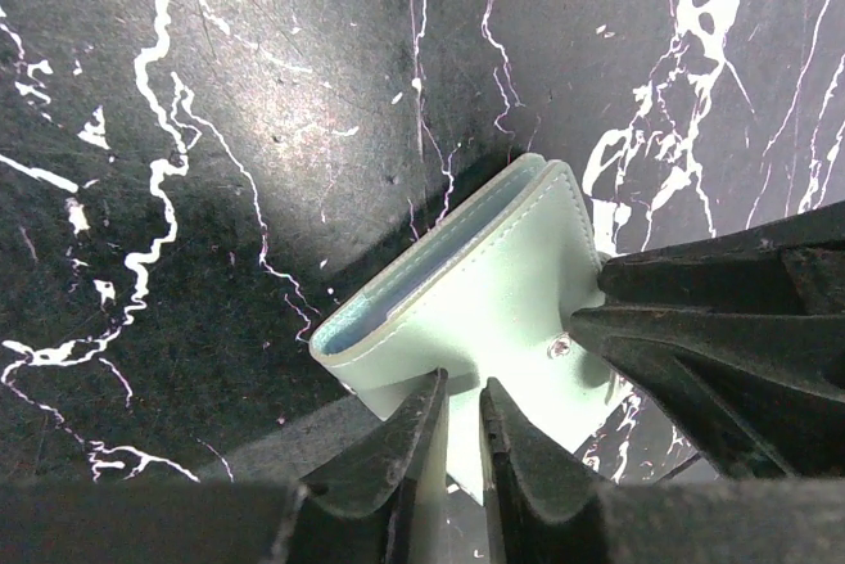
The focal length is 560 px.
[request] Relative to my fingertips, how far to the side is the card holder located at column 487, row 297? Report lengths in meters. Tell me briefly.
[reply] Looks like 0.007 m to the right.
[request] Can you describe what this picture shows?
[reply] A pale mint-green wallet-like pouch with stitched edges sits on a black marble-patterned surface with white veins, with dark gripper fingers around it.
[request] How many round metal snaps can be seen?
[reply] There is one round metal snap visible.
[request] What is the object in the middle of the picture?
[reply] A pale green wallet or pouch
[request] What forward distance along the approach axis separates the fingertips from the card holder located at column 487, row 297? Report lengths in meters. Tell me briefly.
[reply] Around 0.009 m forward.
